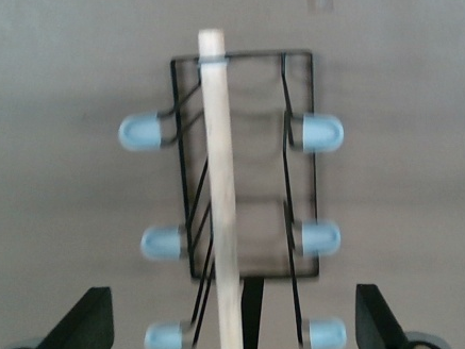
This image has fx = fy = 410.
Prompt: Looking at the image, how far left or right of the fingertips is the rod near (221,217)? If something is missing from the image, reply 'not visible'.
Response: left 1.1 cm

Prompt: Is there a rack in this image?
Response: yes

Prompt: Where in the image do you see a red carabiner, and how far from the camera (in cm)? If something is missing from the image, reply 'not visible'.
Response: not visible

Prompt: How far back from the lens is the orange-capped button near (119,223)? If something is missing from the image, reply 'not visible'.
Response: not visible

